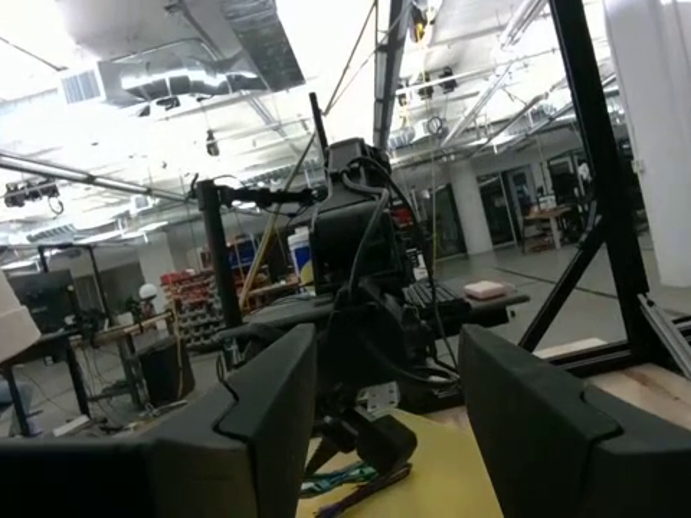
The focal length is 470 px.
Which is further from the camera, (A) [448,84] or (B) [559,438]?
(A) [448,84]

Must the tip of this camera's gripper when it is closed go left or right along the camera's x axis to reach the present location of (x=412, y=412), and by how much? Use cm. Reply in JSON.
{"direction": "right", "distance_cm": 9.8}

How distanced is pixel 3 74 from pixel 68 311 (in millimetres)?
1776

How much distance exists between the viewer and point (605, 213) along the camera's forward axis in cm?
72.7

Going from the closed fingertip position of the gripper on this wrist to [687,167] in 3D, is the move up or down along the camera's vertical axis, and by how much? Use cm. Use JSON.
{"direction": "up", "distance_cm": 67.6}

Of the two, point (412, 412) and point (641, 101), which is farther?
point (641, 101)

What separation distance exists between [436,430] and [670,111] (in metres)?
3.760

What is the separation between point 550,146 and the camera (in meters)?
5.118

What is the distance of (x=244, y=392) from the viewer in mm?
71

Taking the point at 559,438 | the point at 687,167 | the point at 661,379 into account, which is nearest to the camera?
the point at 559,438

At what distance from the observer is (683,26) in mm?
3272

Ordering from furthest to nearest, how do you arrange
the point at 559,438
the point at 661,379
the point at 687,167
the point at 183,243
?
the point at 183,243 → the point at 687,167 → the point at 661,379 → the point at 559,438

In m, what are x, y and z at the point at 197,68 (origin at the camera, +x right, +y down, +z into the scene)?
(-1.165, -1.506, 3.683)

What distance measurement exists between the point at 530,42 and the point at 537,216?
179.7cm

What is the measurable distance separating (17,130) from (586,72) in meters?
4.434

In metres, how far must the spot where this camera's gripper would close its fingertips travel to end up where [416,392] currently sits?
0.682

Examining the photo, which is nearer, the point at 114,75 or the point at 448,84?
the point at 114,75

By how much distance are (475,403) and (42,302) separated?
399.0 cm

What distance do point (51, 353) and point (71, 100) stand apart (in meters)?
1.920

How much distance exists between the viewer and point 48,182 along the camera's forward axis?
459.9 cm

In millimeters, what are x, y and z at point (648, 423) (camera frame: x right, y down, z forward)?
(41, 22, 62)

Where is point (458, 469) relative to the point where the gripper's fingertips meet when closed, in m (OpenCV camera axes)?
(0.106, 0.196, 0.364)

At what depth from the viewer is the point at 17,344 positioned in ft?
0.581

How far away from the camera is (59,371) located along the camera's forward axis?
3.526m

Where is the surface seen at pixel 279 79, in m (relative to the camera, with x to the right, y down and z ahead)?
(-0.555, -1.520, 3.965)

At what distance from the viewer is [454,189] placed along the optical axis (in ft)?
16.743

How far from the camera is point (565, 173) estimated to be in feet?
16.795
